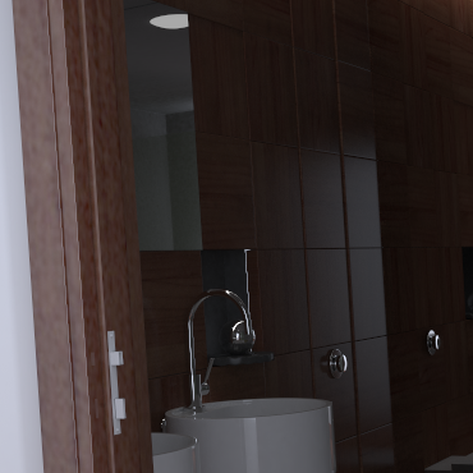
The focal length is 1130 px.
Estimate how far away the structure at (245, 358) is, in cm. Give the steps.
Opposite edges: (209, 361), (273, 357)
Real size ≈ 18.1 cm
Size in pixels = √((273 - 209)² + (361 - 357)²) = 64 px
Distance = focal length · real size / size in pixels = 1130 · 18.1 / 64 = 319.6 cm
